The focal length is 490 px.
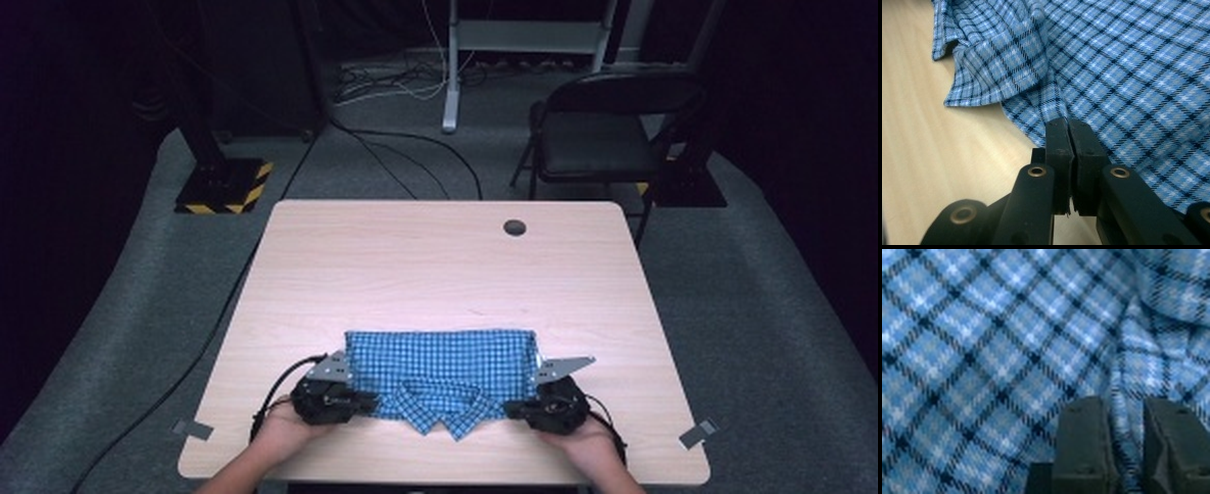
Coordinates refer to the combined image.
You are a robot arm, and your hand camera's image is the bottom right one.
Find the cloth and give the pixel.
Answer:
[887,316]

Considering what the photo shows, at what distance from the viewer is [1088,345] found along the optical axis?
139mm

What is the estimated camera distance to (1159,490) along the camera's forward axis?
80 millimetres

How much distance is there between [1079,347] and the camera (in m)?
0.137

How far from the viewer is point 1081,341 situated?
0.139 meters

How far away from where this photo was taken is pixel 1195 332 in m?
0.145
